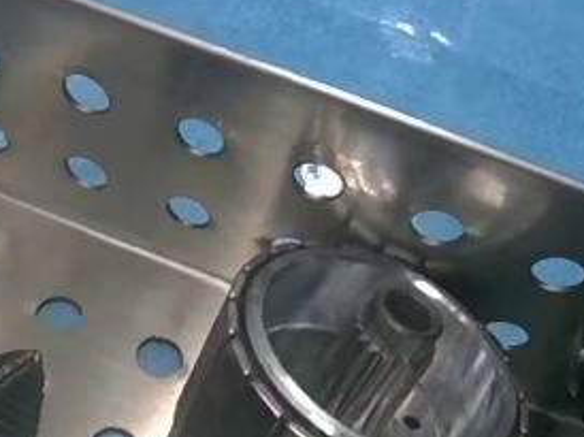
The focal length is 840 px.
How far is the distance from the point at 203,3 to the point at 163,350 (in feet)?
0.28

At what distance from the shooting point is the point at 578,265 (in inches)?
4.25

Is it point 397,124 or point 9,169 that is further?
point 9,169

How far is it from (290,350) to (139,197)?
0.04 metres

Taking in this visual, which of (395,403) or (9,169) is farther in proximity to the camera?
(9,169)

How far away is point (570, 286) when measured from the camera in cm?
10.9

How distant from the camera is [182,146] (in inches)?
4.49

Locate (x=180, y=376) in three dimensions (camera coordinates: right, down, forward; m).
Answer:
(-0.016, 0.022, 0.115)

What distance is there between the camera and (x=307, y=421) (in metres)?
0.08

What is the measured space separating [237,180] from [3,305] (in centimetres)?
3.8

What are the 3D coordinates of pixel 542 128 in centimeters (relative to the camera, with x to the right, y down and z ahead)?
(4.9, -1.7, 17.2)

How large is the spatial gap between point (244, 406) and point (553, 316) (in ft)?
0.15

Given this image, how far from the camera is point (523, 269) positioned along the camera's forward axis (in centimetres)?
11.0

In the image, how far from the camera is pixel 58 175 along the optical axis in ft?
0.41

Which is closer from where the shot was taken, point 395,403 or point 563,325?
point 395,403

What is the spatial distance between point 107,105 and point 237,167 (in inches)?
0.77

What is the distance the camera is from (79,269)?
12.3cm

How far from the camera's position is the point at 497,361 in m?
0.10

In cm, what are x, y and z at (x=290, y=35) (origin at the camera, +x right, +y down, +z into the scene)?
(-0.1, -3.7, 17.4)

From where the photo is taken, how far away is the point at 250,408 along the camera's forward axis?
0.288 ft
